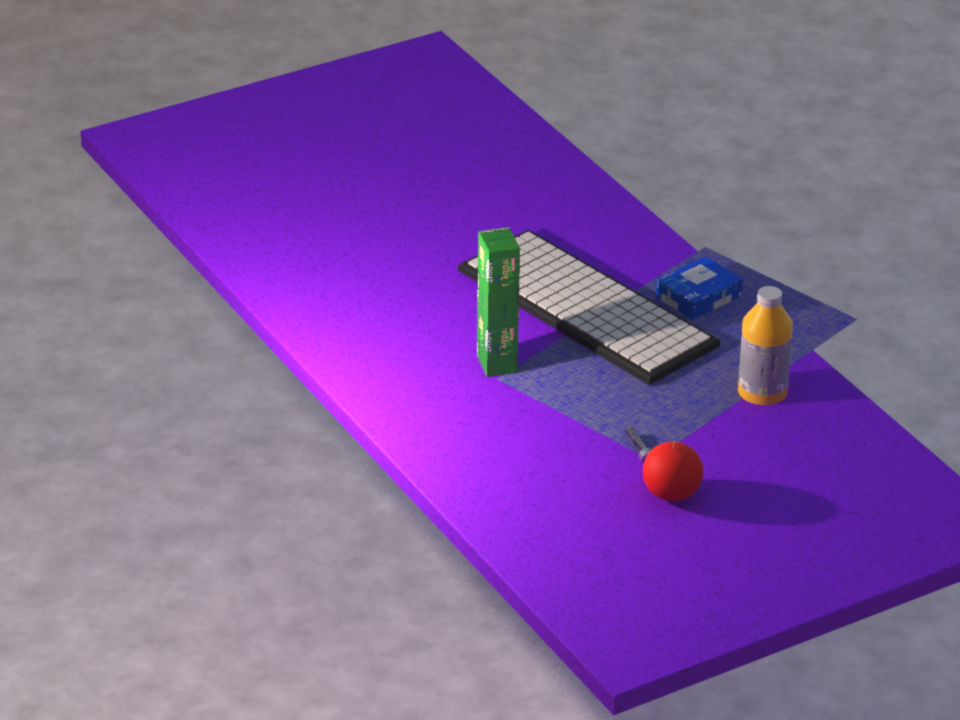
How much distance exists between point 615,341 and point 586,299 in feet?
0.344

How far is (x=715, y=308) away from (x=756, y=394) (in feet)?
0.713

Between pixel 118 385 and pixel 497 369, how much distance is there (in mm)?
1522

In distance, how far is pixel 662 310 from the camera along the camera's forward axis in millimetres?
4381

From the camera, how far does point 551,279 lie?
4.438 metres

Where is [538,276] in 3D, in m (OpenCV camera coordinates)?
(0.078, -0.111, 4.444)

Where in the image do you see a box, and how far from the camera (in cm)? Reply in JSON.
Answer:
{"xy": [498, 301], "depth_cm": 421.8}

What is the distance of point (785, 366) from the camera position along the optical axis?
13.839 ft

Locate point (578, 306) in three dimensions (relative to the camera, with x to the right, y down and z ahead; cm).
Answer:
(12.9, -7.0, 438.6)

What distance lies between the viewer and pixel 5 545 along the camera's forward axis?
5300 millimetres

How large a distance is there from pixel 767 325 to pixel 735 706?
99.6cm

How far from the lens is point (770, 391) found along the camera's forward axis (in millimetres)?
4227

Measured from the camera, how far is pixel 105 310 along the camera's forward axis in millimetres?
5846

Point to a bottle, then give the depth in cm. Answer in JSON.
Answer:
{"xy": [765, 350], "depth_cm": 419.1}

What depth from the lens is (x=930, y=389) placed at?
5.679 metres

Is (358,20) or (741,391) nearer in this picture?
(741,391)

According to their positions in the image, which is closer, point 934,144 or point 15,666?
point 15,666

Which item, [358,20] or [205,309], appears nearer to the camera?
[205,309]

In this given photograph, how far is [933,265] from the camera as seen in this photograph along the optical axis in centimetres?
599.4
